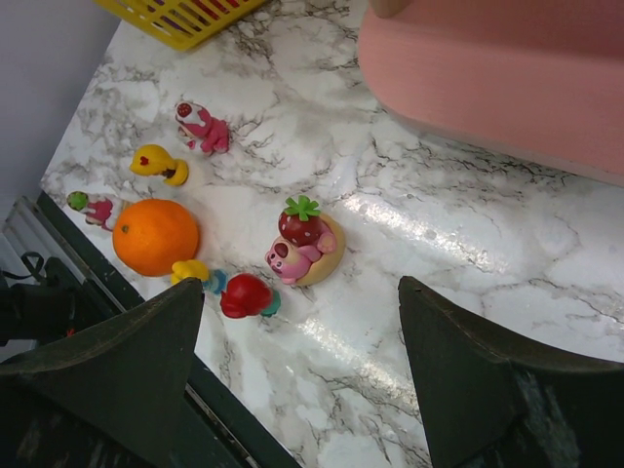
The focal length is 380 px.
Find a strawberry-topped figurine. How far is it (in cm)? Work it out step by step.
Position in the image: (308, 249)
Edges: (281, 234), (342, 257)
Size in pixels = sqrt((342 - 281)^2 + (257 - 234)^2) = 65 px
True size ≈ 5.1 cm
Distance from the camera = focal length * true size / size in pixels = 380 * 5.1 / 65 = 29.8 cm
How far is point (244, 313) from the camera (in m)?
0.286
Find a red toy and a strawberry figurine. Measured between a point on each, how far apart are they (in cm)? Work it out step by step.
Red toy: pixel (246, 297), depth ≈ 28.6 cm
Strawberry figurine: pixel (299, 224), depth ≈ 26.9 cm
Offset across the image ≈ 6.8 cm
Depth offset = 28.6 - 26.9 = 1.7 cm
Distance = sqrt(offset across the image^2 + depth offset^2) = sqrt(6.8^2 + 1.7^2) = 7.0 cm
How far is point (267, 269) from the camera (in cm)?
33.8
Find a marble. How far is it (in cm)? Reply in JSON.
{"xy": [517, 239], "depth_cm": 24.3}
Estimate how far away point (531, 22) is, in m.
0.241
